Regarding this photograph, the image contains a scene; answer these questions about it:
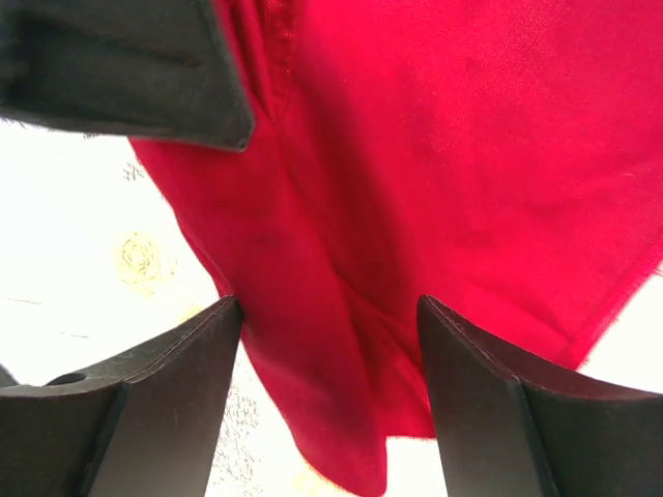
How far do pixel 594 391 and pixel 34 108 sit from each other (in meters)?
0.117

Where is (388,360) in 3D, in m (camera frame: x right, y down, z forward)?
(0.026, 0.048, 0.182)

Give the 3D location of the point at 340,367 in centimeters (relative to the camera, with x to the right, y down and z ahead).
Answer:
(0.3, 4.6, 16.3)

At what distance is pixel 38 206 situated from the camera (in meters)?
0.182

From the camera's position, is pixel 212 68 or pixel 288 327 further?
pixel 288 327

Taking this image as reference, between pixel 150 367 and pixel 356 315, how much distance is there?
107 mm

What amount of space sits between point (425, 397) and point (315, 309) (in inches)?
2.82

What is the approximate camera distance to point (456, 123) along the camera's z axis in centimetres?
14.9

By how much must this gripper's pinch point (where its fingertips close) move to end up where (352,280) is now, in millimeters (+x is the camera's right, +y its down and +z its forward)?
(10, -8, 24)

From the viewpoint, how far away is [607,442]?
5.2 centimetres

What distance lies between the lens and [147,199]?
0.174 m

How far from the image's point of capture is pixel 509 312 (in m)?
0.171

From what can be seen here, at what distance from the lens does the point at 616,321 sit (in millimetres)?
167

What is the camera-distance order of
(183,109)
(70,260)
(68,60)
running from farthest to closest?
1. (70,260)
2. (183,109)
3. (68,60)

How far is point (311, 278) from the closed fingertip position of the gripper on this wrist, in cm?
1.3

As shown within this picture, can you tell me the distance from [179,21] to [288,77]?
0.052 m

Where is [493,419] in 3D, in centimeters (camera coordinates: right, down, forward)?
(3.2, 3.3, 8.0)

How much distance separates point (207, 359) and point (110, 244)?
0.104 metres

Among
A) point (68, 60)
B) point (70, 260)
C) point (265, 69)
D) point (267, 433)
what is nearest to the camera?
point (68, 60)

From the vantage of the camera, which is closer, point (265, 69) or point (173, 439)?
point (173, 439)

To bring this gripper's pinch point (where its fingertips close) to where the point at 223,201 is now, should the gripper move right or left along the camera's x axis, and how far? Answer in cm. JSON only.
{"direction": "left", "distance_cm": 3.8}

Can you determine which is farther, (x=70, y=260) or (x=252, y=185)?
(x=70, y=260)

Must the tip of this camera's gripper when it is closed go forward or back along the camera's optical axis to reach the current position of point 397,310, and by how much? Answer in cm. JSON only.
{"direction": "forward", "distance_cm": 2.7}

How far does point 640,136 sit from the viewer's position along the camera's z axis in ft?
0.468

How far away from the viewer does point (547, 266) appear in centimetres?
16.3

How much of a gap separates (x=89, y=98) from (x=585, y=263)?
17.5cm

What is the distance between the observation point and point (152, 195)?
6.82 inches
